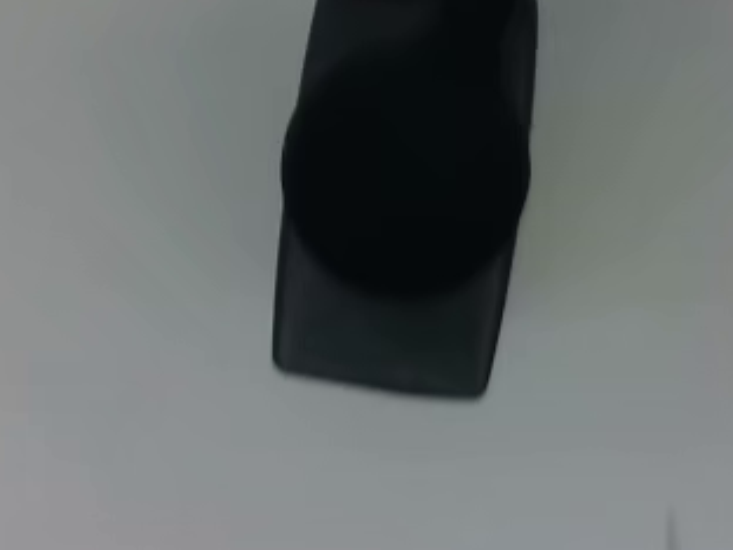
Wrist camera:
1. Need depth of the bottle at column 402, row 177 from the camera. Measure in cm. Round it. Number only.
17
2. How far away does the point at column 266, row 156 sit from the point where this was shot in cm? Round it. Number only.
31
3. So how far away from us is the point at column 200, row 501 in this picture in cm? Round it. Number only.
31
4. Distance of the point at column 257, row 452 from the lens in cm? Round it. Number only.
31
